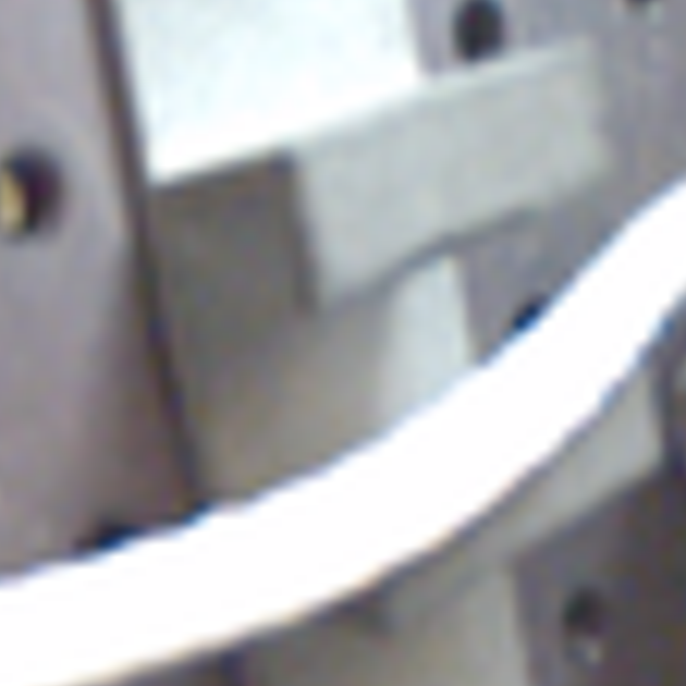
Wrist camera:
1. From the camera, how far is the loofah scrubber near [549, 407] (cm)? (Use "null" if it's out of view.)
null
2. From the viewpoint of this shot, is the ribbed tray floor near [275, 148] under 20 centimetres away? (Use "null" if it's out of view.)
null
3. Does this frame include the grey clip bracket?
Yes.
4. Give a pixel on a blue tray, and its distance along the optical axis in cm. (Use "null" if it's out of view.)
null
